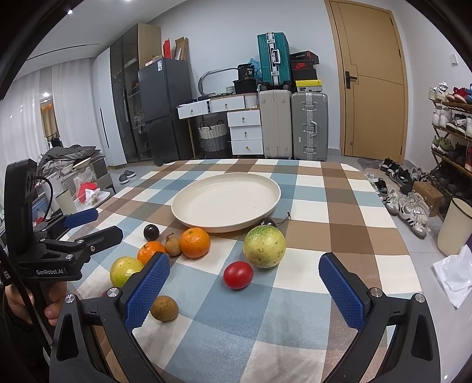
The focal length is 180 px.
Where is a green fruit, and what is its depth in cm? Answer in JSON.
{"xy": [264, 246], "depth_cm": 20.1}
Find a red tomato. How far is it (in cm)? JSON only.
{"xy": [238, 274], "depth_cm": 19.1}
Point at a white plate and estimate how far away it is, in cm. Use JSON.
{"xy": [225, 202], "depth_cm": 38.1}
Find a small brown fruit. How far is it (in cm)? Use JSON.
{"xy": [164, 309], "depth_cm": 15.6}
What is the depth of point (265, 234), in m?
0.210
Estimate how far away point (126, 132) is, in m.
2.645
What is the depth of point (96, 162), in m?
1.548
